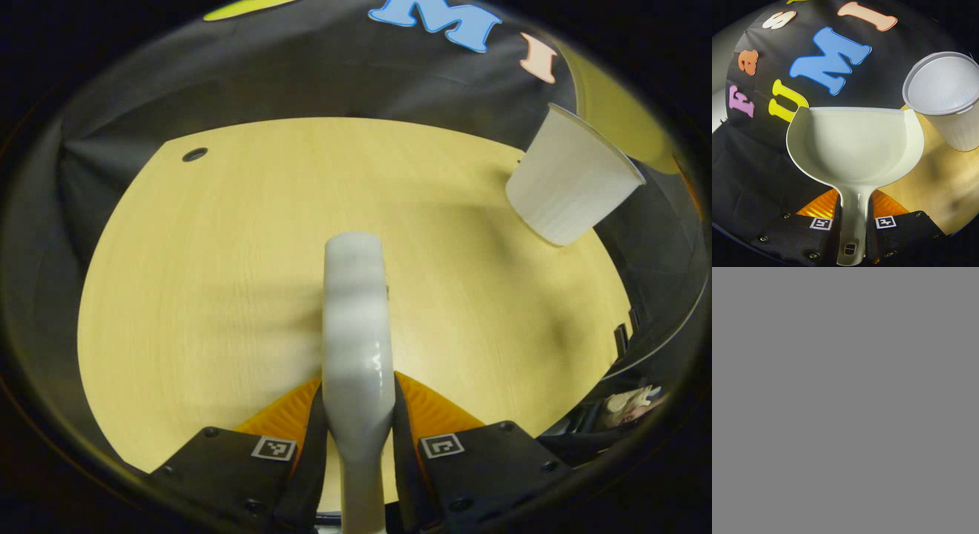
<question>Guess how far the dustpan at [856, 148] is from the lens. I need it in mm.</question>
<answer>160</answer>
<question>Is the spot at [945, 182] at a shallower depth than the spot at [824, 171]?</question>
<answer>No.</answer>
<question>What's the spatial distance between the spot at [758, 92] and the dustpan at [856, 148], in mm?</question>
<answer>641</answer>
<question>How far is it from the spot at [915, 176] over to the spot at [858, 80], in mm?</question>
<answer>477</answer>
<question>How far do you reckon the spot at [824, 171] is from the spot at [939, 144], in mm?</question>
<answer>361</answer>
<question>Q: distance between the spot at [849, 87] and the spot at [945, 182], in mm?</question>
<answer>538</answer>
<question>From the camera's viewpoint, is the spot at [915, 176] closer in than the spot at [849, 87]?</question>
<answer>Yes.</answer>
